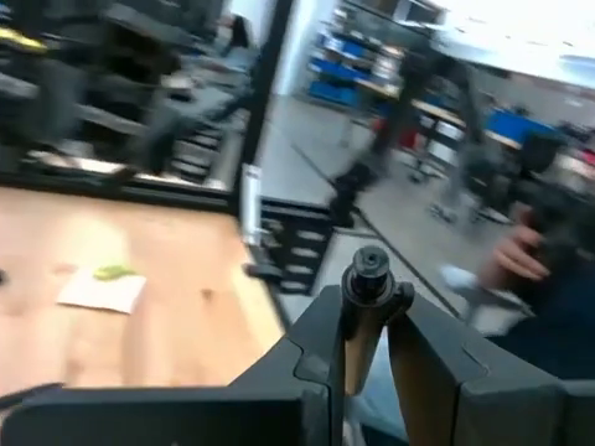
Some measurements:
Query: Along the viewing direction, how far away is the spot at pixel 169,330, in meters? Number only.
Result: 0.46
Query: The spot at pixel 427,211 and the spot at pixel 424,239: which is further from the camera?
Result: spot at pixel 427,211
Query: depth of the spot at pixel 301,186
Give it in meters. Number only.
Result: 3.85
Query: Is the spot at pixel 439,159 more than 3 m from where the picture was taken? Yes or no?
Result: yes
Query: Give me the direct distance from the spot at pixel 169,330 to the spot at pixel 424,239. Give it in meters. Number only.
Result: 3.32
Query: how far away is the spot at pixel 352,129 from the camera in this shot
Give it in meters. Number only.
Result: 6.04
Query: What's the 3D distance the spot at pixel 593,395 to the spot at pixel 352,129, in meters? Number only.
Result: 6.23
